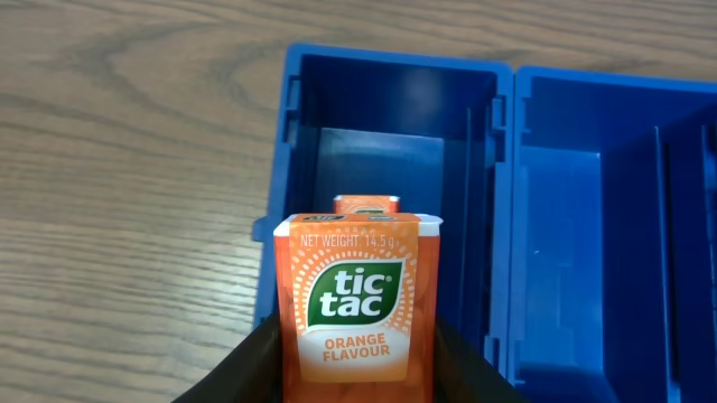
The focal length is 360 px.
Need depth of the orange candy box @ (357,302) from the camera. (Unit: millimeters) Format: JSON

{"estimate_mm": 80}

Need depth of the blue tray @ (505,224) from the camera. (Unit: millimeters) Format: JSON

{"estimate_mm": 145}

Need depth of pixel (374,172) from the camera. (Unit: millimeters) Format: JSON

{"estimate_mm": 228}

Need depth of pixel (702,199) from the camera. (Unit: millimeters) Format: JSON

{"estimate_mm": 161}

Need depth of pixel (486,223) from the camera. (Unit: millimeters) Format: JSON

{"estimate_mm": 153}

Need depth of pixel (109,144) from the camera. (Unit: millimeters) Format: JSON

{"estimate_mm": 234}

Depth to pixel (547,242), please. (Unit: millimeters) Format: JSON

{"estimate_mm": 222}

